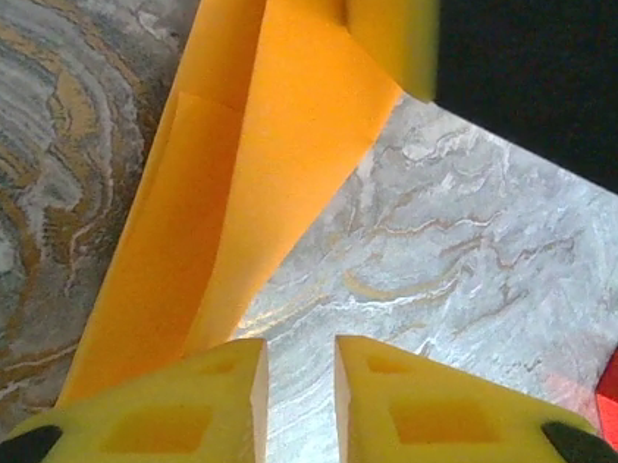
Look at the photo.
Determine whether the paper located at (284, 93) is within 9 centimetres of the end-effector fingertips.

Yes

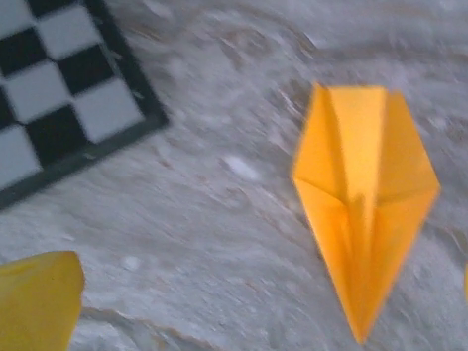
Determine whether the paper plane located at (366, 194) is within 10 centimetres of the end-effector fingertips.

No

